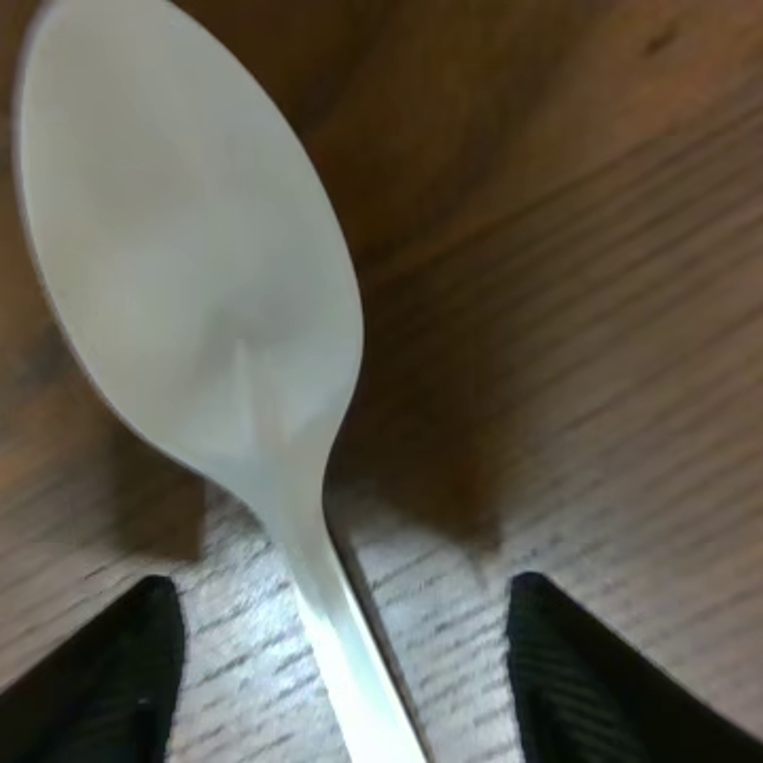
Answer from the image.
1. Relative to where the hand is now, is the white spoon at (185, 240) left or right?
I'm going with left.
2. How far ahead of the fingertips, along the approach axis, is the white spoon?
Roughly 15 millimetres ahead of the tips.
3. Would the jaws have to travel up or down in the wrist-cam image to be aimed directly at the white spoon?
Up, in its own frame.
